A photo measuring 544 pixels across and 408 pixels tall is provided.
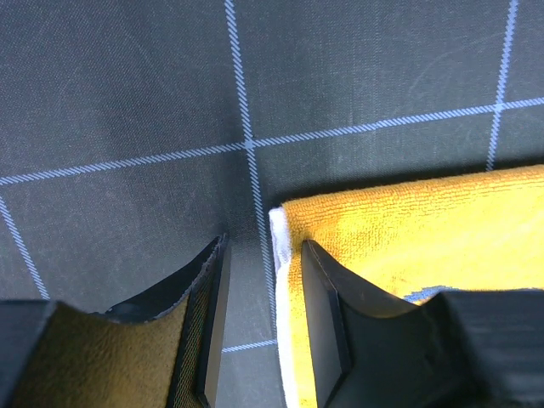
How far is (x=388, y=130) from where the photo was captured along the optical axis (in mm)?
141

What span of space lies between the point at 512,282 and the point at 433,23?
0.133 m

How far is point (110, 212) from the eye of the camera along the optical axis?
5.58 inches

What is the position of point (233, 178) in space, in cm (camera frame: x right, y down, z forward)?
(-1.7, -1.1, 14.2)

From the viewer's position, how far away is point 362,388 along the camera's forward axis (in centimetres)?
6.4

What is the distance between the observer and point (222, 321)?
12.2 centimetres

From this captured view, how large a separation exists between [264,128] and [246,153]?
0.013 meters

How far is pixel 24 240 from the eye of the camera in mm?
142

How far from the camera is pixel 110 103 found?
125 mm

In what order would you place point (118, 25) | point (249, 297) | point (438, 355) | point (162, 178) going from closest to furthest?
point (438, 355)
point (118, 25)
point (162, 178)
point (249, 297)

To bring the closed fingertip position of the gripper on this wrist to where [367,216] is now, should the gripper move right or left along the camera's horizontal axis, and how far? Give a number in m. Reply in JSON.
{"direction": "right", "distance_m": 0.045}

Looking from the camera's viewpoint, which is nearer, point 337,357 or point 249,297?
point 337,357

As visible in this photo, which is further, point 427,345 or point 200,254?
point 200,254

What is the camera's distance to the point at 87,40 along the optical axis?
0.116 m

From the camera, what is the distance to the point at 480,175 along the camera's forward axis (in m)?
0.148

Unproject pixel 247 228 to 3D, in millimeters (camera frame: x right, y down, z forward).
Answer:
(-11, 10, 152)

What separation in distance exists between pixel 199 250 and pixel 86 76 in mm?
83

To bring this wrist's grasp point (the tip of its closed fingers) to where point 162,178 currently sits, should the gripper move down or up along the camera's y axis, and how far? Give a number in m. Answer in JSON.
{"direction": "up", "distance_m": 0.029}

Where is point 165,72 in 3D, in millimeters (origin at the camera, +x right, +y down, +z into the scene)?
(-40, -50, 123)

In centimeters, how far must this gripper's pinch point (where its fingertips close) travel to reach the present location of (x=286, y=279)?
2.0

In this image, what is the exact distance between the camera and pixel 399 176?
0.150m

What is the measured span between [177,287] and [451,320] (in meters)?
0.071

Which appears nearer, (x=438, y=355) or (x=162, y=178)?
(x=438, y=355)

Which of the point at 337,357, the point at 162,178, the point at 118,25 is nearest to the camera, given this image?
the point at 337,357

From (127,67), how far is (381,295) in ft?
0.377

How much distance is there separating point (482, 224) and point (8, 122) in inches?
7.94

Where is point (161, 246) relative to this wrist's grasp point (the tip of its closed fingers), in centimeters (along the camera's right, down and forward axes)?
(-4.7, 0.0, 0.1)
